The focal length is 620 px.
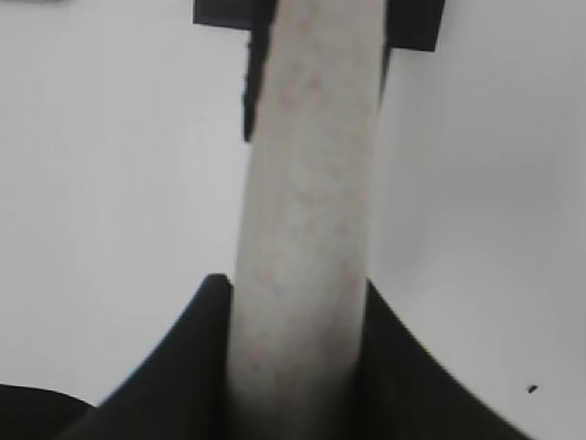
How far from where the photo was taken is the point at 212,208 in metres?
0.230

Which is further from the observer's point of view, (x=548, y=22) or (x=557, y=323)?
(x=557, y=323)

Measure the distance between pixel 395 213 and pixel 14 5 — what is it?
0.146 m

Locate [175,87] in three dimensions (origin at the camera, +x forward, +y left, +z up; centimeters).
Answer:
(21.0, 4.0, 4.5)

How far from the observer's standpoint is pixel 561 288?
23.9cm

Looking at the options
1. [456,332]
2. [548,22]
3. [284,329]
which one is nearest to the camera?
[284,329]

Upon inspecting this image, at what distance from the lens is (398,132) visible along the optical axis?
214 mm

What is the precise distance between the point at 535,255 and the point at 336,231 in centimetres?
16.8

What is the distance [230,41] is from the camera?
7.96 inches

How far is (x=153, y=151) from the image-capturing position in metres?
0.221

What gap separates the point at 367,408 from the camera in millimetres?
83

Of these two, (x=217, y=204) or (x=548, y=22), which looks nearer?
(x=548, y=22)

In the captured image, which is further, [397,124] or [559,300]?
[559,300]

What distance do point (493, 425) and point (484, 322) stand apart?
0.183 metres

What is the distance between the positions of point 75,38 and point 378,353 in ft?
0.532

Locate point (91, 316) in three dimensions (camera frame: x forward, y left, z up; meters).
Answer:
(0.255, 0.081, -0.039)

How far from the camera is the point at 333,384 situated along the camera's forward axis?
88mm

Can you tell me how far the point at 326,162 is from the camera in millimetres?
86

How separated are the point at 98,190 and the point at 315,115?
0.161m

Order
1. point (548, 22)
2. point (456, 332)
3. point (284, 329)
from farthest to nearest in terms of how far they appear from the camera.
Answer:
point (456, 332) > point (548, 22) > point (284, 329)

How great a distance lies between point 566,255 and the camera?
9.16 inches

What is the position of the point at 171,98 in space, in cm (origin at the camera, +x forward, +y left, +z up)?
(21.2, 4.1, 4.1)

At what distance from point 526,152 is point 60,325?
19.1 cm
